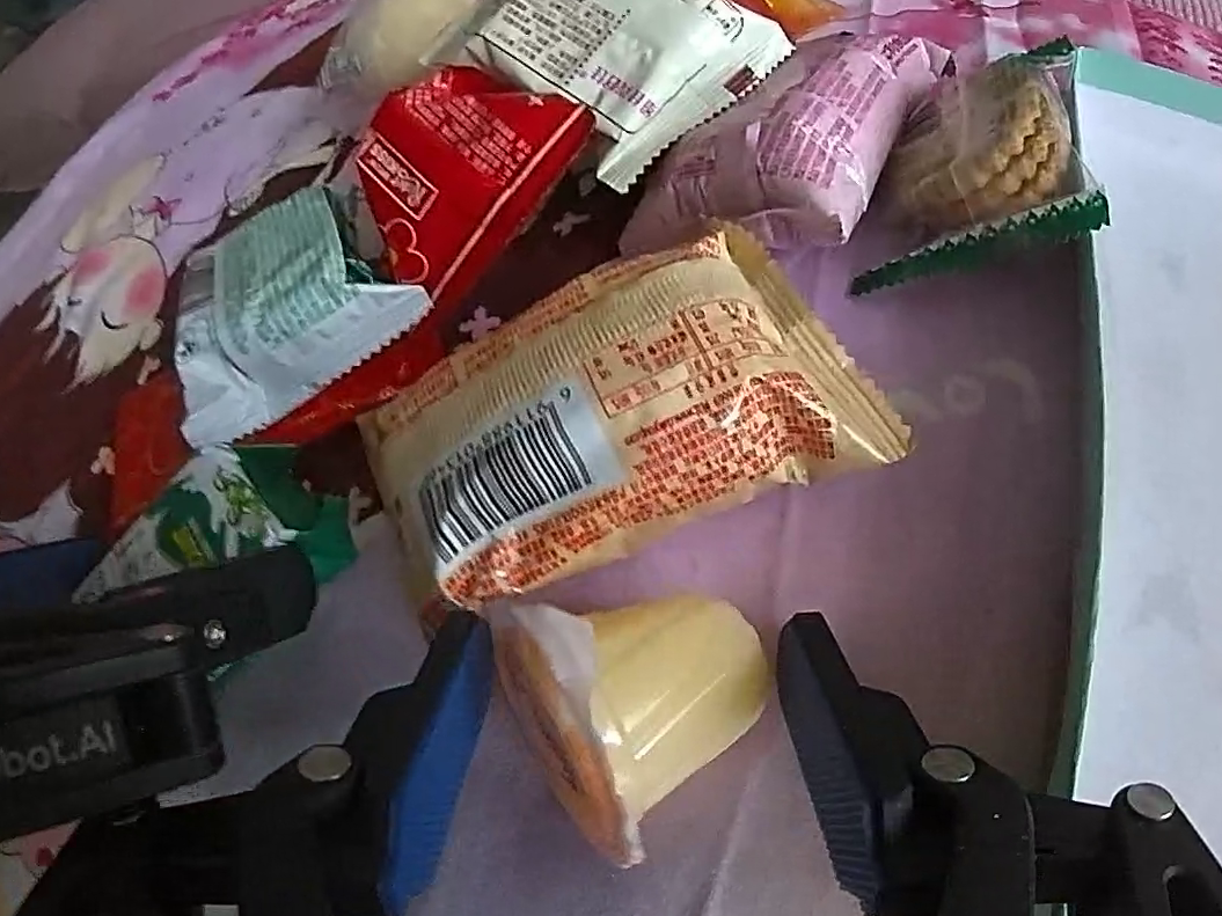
The breadth of the orange biscuit packet at 674,385 is about five centimetres.
Measured end to end, the orange biscuit packet at 674,385 is approximately nine centimetres.
Between the orange biscuit packet at 674,385 and the green packet at 951,139, the one that lies farther from the camera is the green packet.
